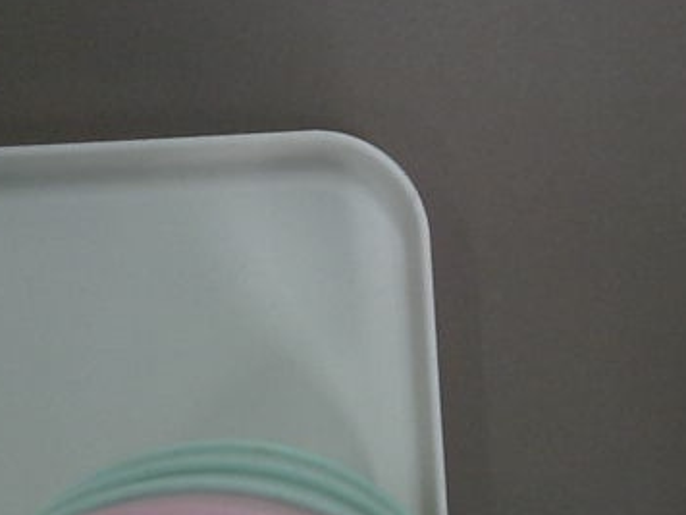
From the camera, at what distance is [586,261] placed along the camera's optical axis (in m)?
0.302

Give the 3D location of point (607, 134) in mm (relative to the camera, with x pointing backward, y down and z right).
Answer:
(-304, -43, 92)

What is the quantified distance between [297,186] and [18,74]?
9.7cm

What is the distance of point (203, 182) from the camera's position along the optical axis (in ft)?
0.977

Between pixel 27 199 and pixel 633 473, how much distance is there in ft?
0.725

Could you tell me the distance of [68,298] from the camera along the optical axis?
0.293 metres

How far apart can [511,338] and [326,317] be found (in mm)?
63

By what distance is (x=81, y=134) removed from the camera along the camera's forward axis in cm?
29.8

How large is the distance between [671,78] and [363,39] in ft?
0.356

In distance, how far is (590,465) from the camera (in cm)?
29.9

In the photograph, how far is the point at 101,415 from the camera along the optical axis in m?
0.292

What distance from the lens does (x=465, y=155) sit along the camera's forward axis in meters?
0.301

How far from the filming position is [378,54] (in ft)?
0.987

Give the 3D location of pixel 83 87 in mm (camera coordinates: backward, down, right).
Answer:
(-298, -55, -84)

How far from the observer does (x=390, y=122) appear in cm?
30.0

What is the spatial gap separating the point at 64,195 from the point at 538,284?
15.9 centimetres

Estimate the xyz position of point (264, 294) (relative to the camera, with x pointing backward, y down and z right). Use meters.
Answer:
(-0.296, 0.012, -0.025)
